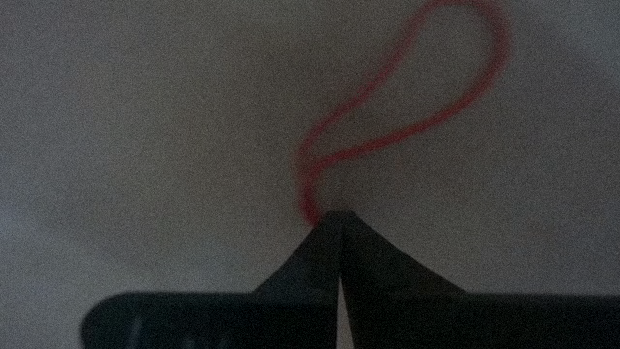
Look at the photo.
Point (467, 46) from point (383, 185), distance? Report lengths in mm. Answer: 45 millimetres
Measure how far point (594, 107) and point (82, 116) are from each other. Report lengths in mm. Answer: 148 millimetres
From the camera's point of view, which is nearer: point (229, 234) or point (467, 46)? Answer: Point (467, 46)
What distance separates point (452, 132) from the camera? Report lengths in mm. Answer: 92 millimetres
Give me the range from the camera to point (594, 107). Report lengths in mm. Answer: 89 millimetres
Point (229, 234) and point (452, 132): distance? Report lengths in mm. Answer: 77 millimetres
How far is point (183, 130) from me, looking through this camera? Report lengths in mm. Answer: 93 millimetres
